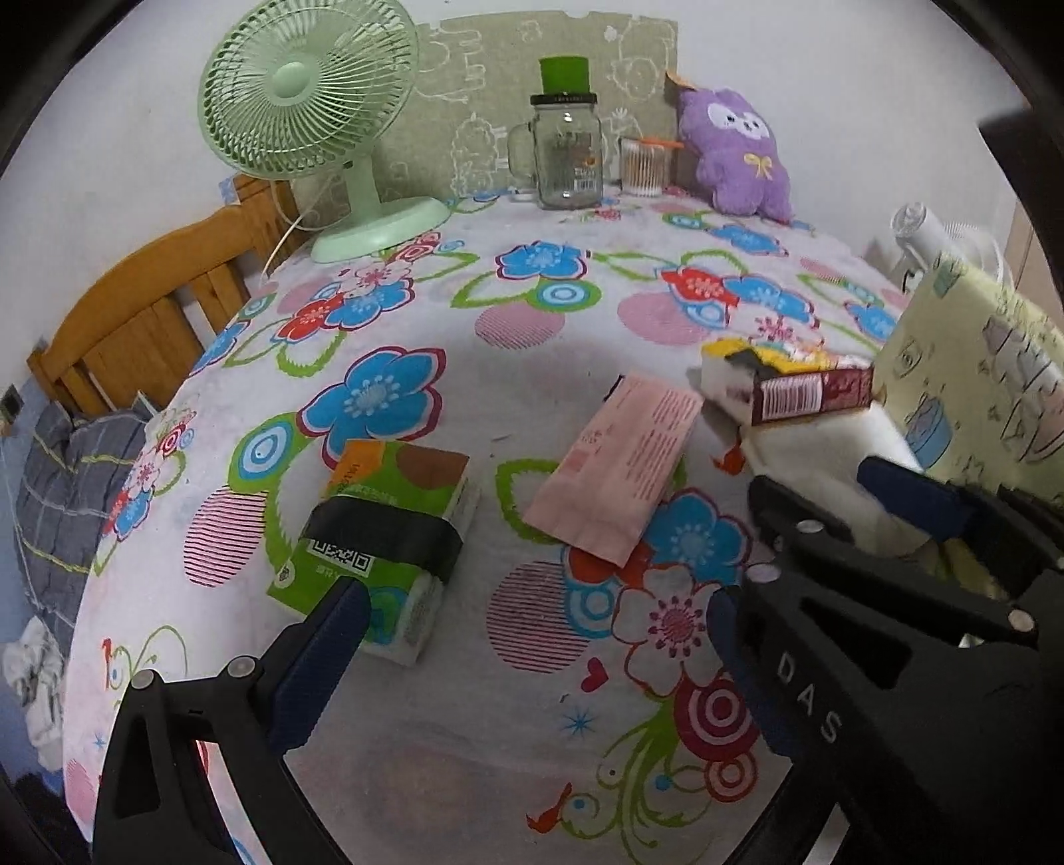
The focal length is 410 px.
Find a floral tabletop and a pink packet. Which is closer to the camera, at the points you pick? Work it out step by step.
Floral tabletop: pixel (466, 699), depth: about 10.7 cm
Pink packet: pixel (619, 466), depth: about 14.6 cm
Depths: 10.7 < 14.6
Answer: floral tabletop
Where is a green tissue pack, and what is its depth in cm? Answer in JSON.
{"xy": [386, 533], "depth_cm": 11.8}
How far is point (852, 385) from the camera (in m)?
0.13
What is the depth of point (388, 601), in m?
0.11
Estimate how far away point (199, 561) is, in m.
0.14
